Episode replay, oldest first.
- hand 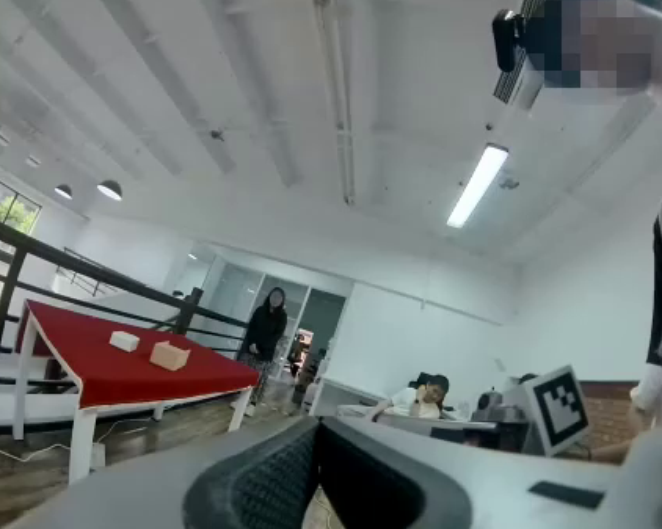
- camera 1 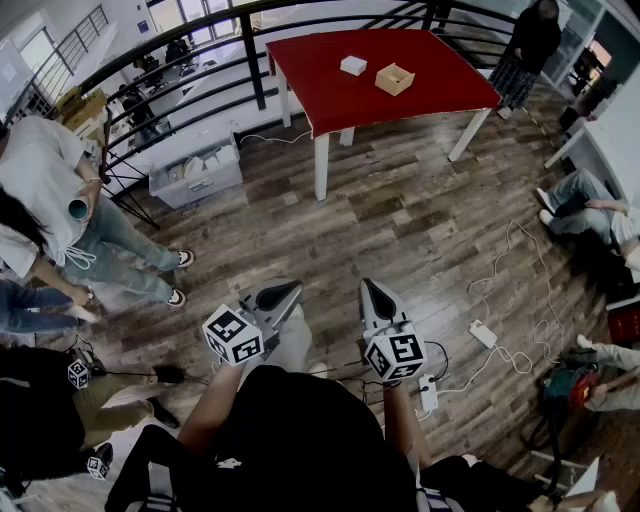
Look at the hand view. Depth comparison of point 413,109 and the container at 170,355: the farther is point 413,109.
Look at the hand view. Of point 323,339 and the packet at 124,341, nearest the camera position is the packet at 124,341.
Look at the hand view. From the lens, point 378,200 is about 3.87 m away.
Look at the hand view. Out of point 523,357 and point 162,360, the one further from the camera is point 523,357.
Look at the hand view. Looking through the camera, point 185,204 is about 4.75 m away.
